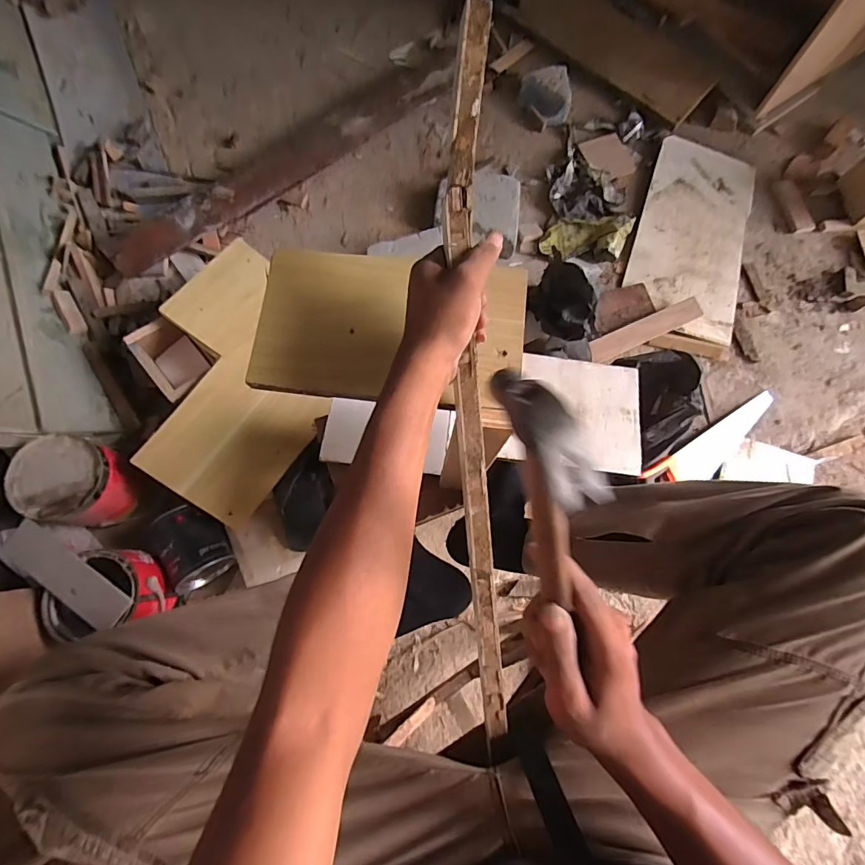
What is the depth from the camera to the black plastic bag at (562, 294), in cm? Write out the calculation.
Opposite edges: (560, 259), (561, 340)
Real span across the line of sight ~ 17.4 cm
Span in the image = sqrt((561 - 560)**2 + (340 - 259)**2) = 81 px
Focal length ~ 450 px
Distance from the camera = focal length * real span / span in the image = 450 * 17.4 / 81 = 96.7 cm
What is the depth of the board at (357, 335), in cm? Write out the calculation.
Opposite edges: (259, 318), (523, 339)
Real span across the line of sight ~ 25.4 cm
Span in the image = sqrt((523 - 259)**2 + (339 - 318)**2) = 265 px
Distance from the camera = focal length * real span / span in the image = 450 * 25.4 / 265 = 43.1 cm
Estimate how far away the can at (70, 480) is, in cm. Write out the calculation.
Opposite edges: (3, 482), (135, 493)
Real span across the line of sight ~ 25.3 cm
Span in the image = sqrt((135 - 3)**2 + (493 - 482)**2) = 132 px
Distance from the camera = focal length * real span / span in the image = 450 * 25.3 / 132 = 86.2 cm
